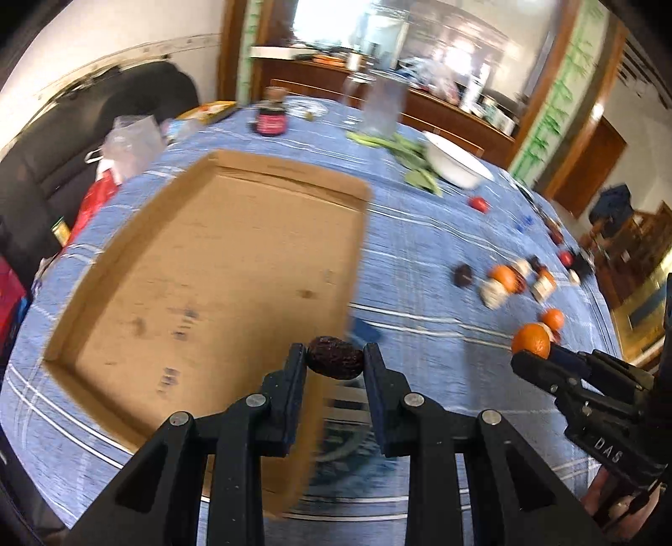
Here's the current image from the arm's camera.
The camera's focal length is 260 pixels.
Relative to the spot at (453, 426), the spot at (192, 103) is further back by 83 centimetres.
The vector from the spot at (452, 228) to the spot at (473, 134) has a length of 78 centimetres.
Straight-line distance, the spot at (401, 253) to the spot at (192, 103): 131 centimetres.
